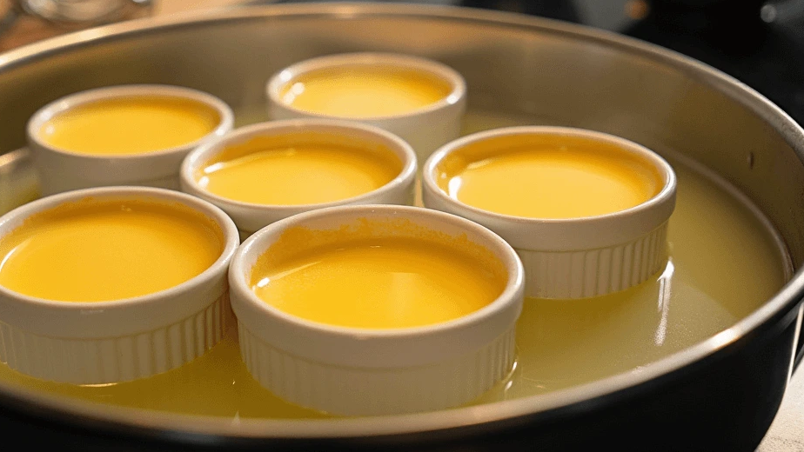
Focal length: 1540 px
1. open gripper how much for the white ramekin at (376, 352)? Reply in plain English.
A grasp on the white ramekin at (376, 352) requires a jaw opening of about 8.6cm.
